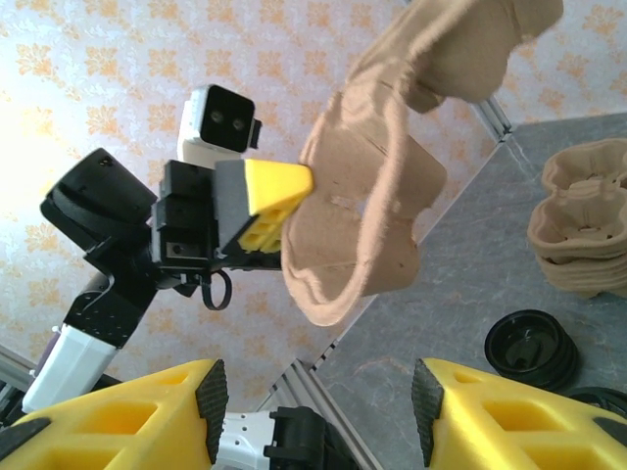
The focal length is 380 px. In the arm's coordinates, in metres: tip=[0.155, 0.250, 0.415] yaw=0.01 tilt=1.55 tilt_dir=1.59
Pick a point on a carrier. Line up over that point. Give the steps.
Carrier: at (367, 225)
Going straight down, the gripper lands: below the picture
Gap right in the picture ≈ 0.021 m
Gap up in the picture ≈ 0.063 m
Picture right, in the arm's axes = (cos(yaw), sin(yaw)) = (cos(0.01), sin(0.01)) = (1.000, 0.010)
Picture up, in the arm's axes = (-sin(yaw), cos(yaw)) = (-0.010, 1.000)
Move = gap right × picture right + gap up × picture up = 0.021 × (1.000, 0.010) + 0.063 × (-0.010, 1.000) = (0.020, 0.063) m
New position = tip + move = (0.155, 0.250) + (0.020, 0.063) = (0.175, 0.313) m
Length of the move = √(0.020² + 0.063²) = 0.066 m
Lined up before moving (within 0.02 m)? 0.066 ≥ 0.02, so no
